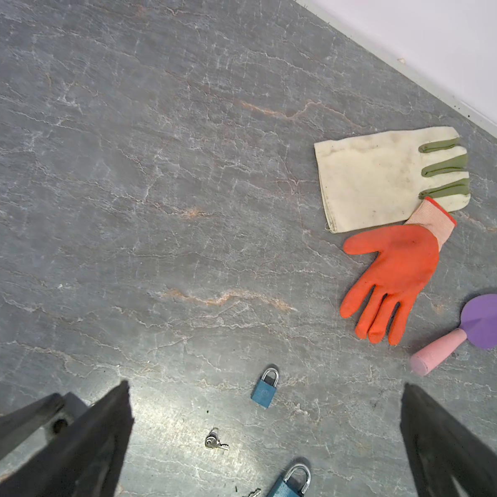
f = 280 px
If this photo were flipped upside down, would the cream glove at column 382, row 171 appear below the padlock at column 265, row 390? -> yes
If the padlock and the orange glove at column 407, row 245 were packed in a box in reverse order from how the photo shows them, which side would the orange glove at column 407, row 245 be on, left or right? -> left
Using column numbers that increase to the right, is the column of the padlock the smaller number compared with the orange glove at column 407, row 245? -> yes
